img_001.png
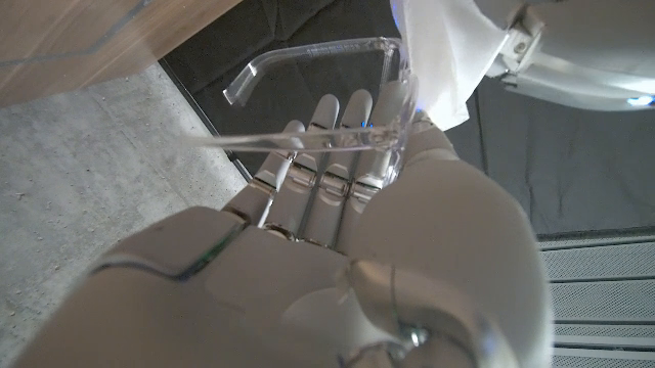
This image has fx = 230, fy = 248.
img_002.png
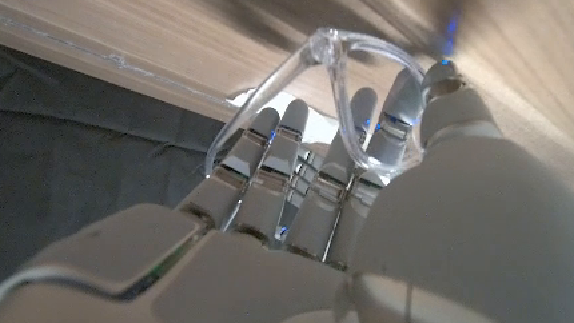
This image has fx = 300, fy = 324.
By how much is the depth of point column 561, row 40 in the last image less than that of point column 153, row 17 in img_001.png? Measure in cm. 28.5 cm
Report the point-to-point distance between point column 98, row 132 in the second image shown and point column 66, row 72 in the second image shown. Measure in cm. About 10.7 cm
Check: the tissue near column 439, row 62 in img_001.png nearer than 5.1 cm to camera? No
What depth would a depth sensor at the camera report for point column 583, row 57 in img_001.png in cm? About 10.0 cm
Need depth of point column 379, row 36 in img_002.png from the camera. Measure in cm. About 13.1 cm
